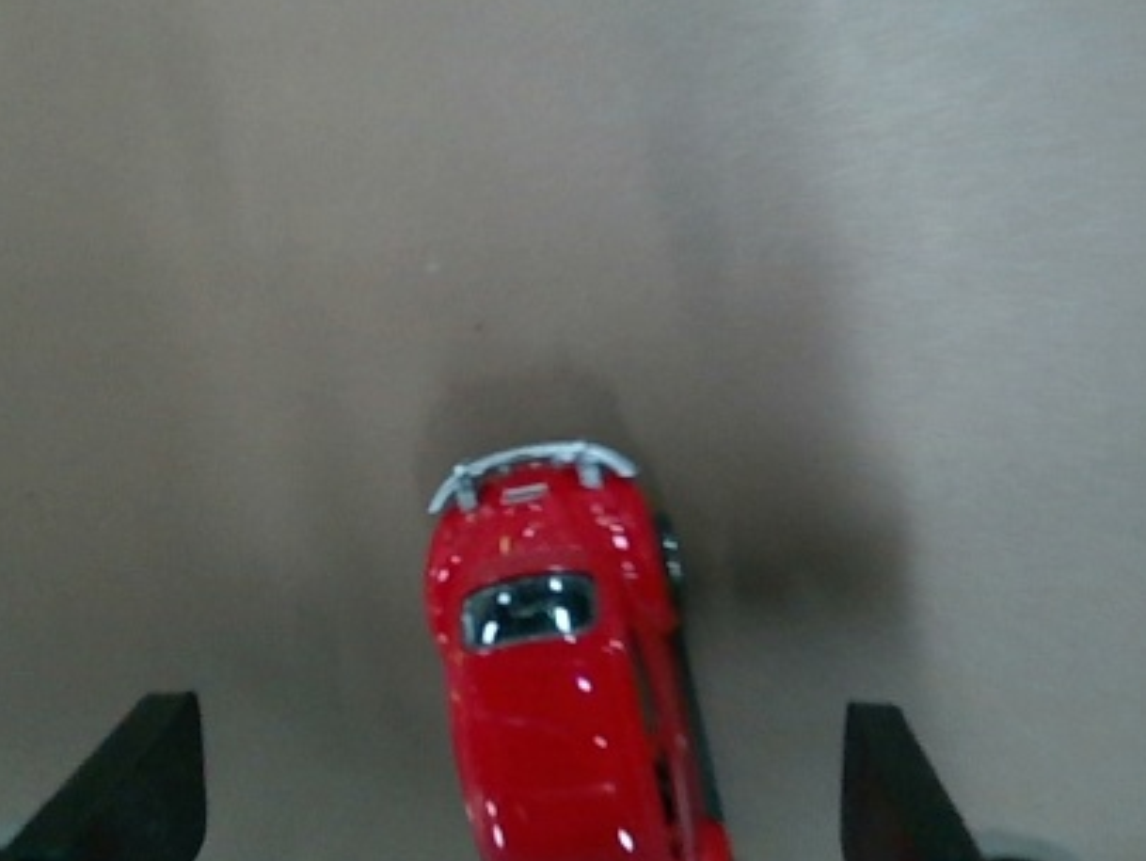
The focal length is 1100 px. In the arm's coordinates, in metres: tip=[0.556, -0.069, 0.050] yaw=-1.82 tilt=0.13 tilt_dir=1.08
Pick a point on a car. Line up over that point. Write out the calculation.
Car: pixel (557, 580)
Spot straight below the gripper: (543, 704)
Gap right in the picture ≈ 0.002 m
Gap up in the picture ≈ 0.018 m
Picture right, in the arm's axes = (cos(yaw), sin(yaw)) = (cos(-1.82), sin(-1.82)) = (-0.247, -0.969)
Picture up, in the arm's axes = (-sin(yaw), cos(yaw)) = (0.969, -0.247)
Move = gap right × picture right + gap up × picture up = 0.002 × (-0.247, -0.969) + 0.018 × (0.969, -0.247) = (0.017, -0.006) m
Goal = tip + move = (0.556, -0.069) + (0.017, -0.006) = (0.573, -0.075) m
Distance to move = √(0.017² + (-0.006)²) = 0.018 m
Lined up to begin with (within 0.02 m)? 0.018 < 0.02, so yes
